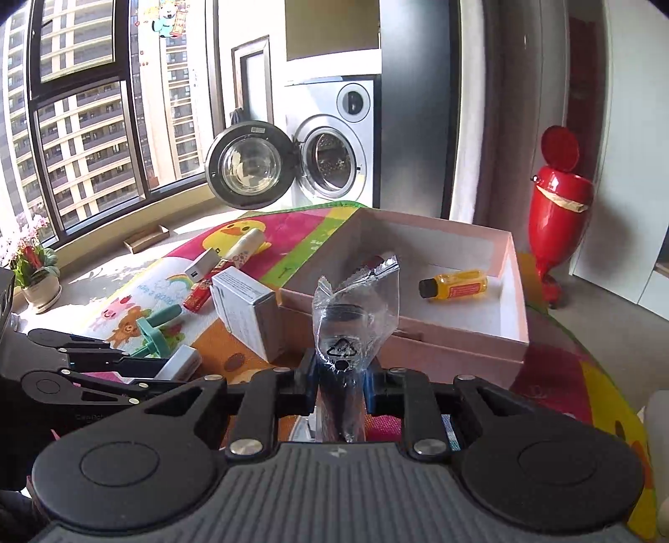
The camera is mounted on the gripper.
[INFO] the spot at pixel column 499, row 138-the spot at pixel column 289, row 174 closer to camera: The spot at pixel column 499, row 138.
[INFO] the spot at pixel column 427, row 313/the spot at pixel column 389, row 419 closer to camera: The spot at pixel column 389, row 419.
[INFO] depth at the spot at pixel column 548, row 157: 97.3 centimetres.
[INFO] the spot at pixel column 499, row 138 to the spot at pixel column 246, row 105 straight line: 160.3 centimetres.
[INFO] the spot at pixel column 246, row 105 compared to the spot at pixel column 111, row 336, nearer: The spot at pixel column 111, row 336.
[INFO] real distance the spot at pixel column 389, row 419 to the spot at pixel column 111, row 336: 31.5 centimetres.
